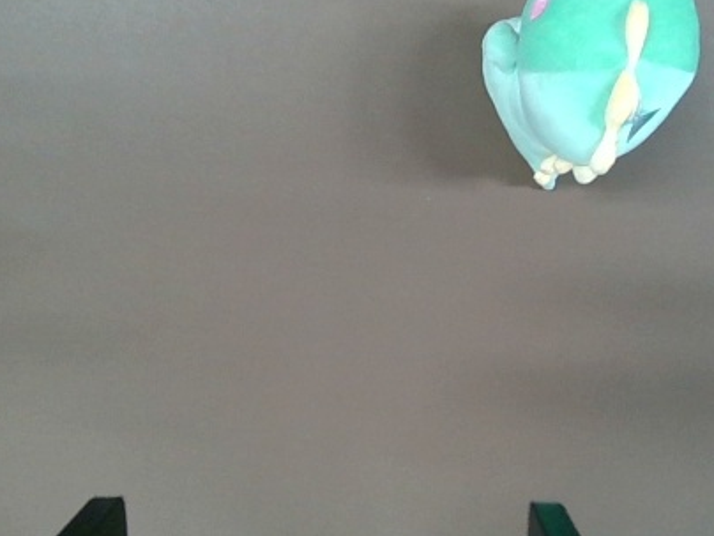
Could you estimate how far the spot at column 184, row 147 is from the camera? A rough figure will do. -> 58 cm.
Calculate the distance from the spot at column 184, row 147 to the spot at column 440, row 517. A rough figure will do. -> 41 cm.
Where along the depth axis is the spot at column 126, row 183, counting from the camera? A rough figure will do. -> 59 cm.
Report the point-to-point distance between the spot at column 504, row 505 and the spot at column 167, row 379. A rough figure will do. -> 33 cm.
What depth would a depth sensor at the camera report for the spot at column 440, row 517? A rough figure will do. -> 64 cm.
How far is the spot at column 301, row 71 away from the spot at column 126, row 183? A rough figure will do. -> 18 cm.
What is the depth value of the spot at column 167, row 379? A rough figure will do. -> 63 cm.
